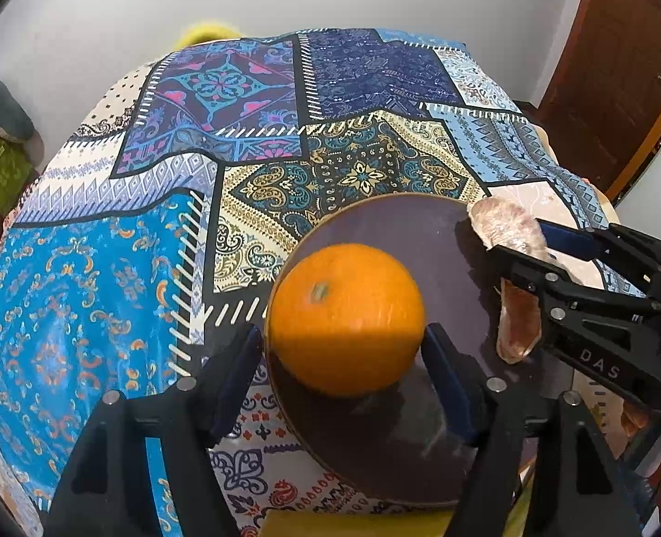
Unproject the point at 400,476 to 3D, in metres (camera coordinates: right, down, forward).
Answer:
(0.032, 0.101, 0.106)

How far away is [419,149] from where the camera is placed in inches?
9.67

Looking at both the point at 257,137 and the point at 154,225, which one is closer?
the point at 154,225

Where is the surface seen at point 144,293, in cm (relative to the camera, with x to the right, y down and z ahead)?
(-12.3, 1.8, 15.7)

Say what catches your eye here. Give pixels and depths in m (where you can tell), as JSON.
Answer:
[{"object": "orange", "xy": [345, 319], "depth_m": 0.097}, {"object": "patchwork bedspread", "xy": [113, 280], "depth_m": 0.155}, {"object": "yellow fruit", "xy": [356, 533]}, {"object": "plate", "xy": [416, 234], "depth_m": 0.181}]

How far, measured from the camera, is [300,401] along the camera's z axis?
0.403 feet

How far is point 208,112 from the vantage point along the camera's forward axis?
0.237 meters

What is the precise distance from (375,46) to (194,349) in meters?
0.426

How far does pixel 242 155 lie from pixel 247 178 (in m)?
0.030

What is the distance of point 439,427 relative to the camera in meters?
0.125

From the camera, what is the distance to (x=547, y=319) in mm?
85

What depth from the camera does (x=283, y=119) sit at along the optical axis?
25.5 centimetres

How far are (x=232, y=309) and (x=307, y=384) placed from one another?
68mm

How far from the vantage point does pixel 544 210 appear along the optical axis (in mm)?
211

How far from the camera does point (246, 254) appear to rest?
0.581 ft

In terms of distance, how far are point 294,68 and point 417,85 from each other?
160mm

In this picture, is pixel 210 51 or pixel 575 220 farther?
pixel 210 51

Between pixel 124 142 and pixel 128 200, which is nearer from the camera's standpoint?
pixel 128 200
